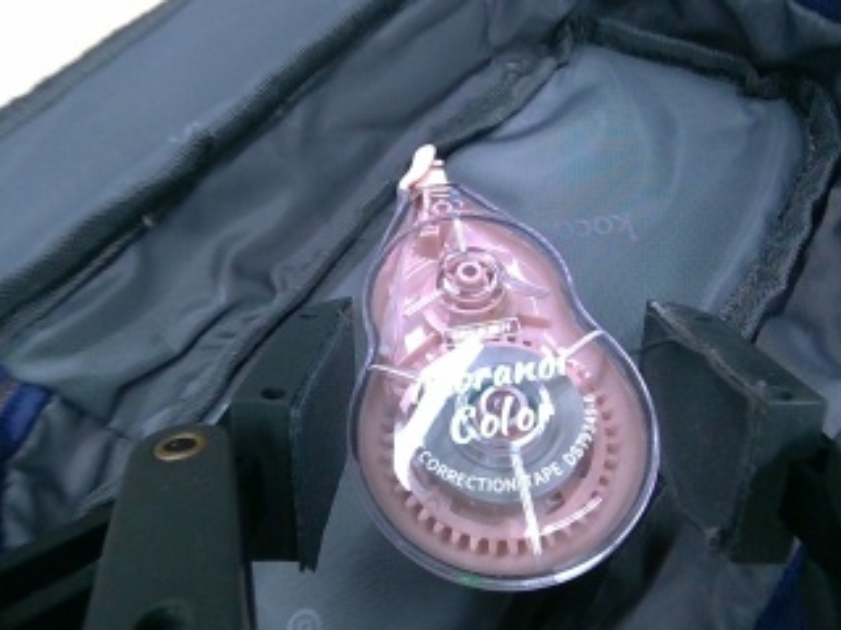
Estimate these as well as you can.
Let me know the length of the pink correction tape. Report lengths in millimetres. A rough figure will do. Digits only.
63
